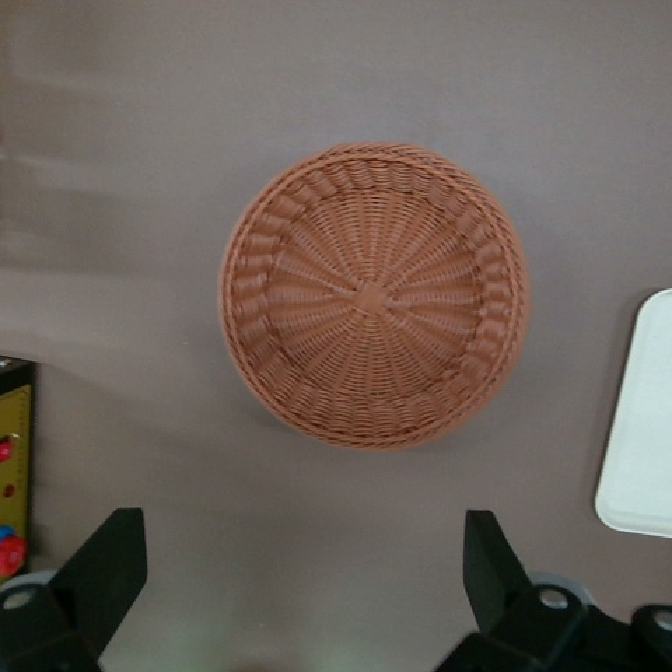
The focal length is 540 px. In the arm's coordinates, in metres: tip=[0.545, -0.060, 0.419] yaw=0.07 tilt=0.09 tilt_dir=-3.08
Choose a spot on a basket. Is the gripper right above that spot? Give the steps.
Basket: at (374, 294)
Going straight down, the gripper lands at: (371, 329)
Offset right in the image ≈ 0.004 m
Offset up in the image ≈ 0.036 m
Image right, in the arm's axes = (cos(yaw), sin(yaw)) = (cos(0.07), sin(0.07)) = (0.998, 0.070)
Image up, in the arm's axes = (-sin(yaw), cos(yaw)) = (-0.070, 0.998)
Move = offset right × image right + offset up × image up = 0.004 × (0.998, 0.070) + 0.036 × (-0.070, 0.998) = (0.001, 0.036) m
Goal = tip + move = (0.545, -0.060) + (0.001, 0.036) = (0.546, -0.024) m
Distance to move = √(0.001² + 0.036²) = 0.036 m
Lined up (within 0.02 m)? 0.036 ≥ 0.02, so no
